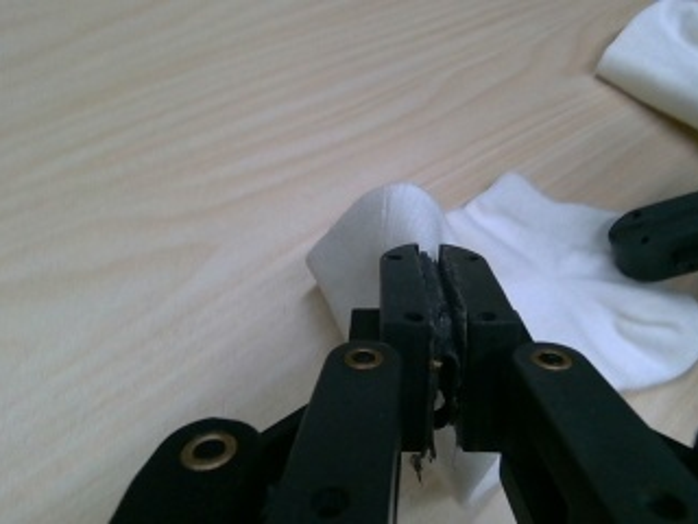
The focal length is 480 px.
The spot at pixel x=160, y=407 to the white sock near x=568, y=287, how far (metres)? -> 0.14 m
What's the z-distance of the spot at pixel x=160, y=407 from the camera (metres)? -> 0.13 m
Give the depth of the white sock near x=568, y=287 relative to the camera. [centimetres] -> 17 cm
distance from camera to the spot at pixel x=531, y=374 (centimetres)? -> 6 cm
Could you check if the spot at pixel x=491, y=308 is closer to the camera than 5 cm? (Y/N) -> N
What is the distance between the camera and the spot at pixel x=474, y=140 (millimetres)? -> 206 mm
